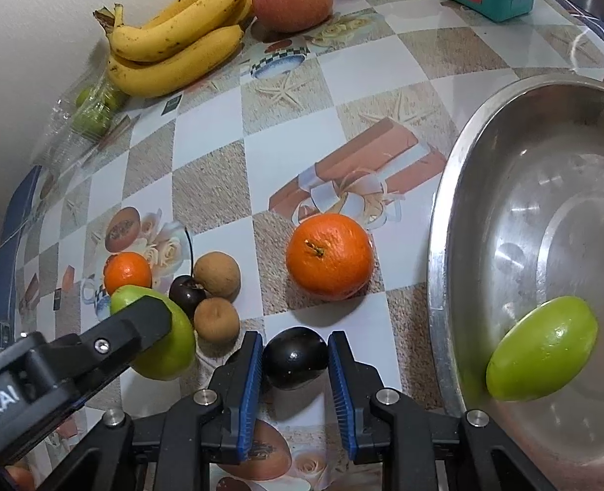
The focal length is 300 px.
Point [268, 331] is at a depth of 15.8 centimetres.
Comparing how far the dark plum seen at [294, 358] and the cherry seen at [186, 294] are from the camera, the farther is the cherry.
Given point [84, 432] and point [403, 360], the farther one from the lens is point [84, 432].
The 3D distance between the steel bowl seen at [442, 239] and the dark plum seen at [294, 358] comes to 7.4 centimetres.
